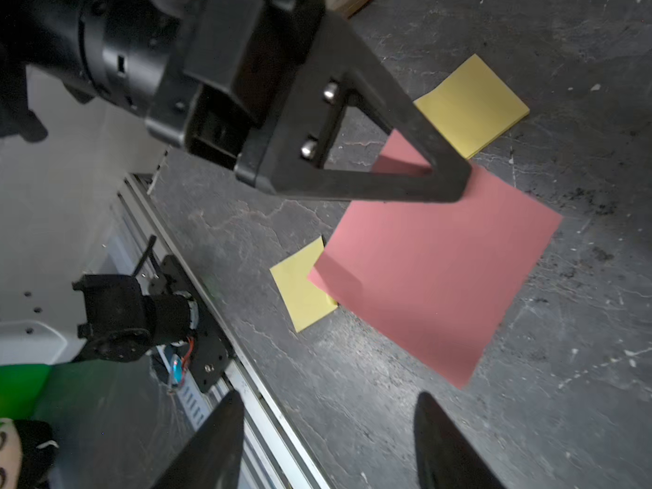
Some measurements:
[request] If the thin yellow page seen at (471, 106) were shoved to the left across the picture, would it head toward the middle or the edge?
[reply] The middle
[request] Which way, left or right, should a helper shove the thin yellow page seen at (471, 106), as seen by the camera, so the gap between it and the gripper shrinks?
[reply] Left
